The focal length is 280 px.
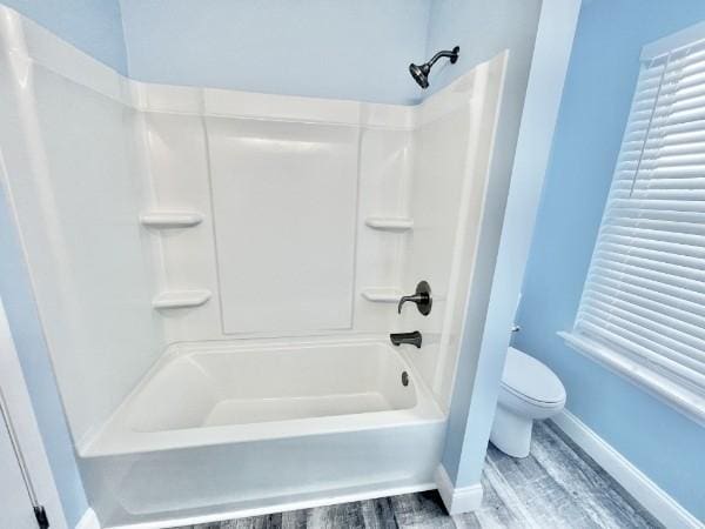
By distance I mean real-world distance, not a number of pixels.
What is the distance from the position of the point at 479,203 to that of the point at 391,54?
108 cm

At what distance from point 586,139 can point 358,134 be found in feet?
4.16

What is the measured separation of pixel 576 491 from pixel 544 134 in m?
1.57

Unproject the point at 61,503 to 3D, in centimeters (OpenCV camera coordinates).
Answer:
(-93, 77, 90)

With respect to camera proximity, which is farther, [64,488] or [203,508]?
[203,508]

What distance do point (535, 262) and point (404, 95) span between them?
1358mm

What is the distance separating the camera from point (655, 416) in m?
1.24

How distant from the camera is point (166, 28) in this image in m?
1.30

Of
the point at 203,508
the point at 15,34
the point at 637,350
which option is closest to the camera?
the point at 15,34

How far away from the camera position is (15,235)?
2.53 ft

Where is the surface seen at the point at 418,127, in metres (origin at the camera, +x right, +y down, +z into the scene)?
(0.35, -0.72, 1.49)

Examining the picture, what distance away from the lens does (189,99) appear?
1.33 metres

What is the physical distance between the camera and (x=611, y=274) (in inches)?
57.3

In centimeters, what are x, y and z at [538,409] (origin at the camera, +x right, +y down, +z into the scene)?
(88, 69, 133)

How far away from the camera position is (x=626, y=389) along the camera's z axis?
1.34 metres

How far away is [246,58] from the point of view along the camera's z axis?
139 cm

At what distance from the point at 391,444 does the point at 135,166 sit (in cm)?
165

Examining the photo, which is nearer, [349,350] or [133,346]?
[133,346]

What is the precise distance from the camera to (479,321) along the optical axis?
0.98 m

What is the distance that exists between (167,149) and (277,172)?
0.52m

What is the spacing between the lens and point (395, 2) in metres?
1.44

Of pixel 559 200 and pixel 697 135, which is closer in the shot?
pixel 697 135

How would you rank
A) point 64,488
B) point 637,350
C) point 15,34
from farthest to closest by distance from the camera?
1. point 637,350
2. point 64,488
3. point 15,34
